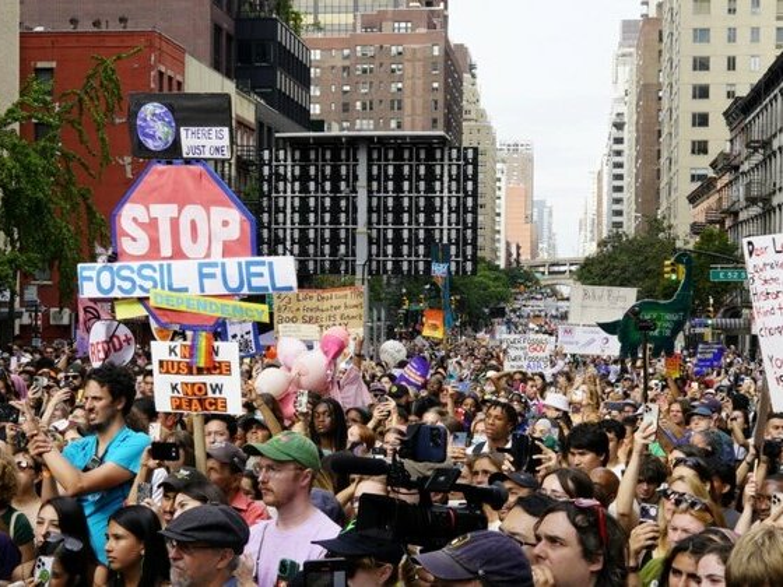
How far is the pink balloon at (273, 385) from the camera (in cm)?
1415.6
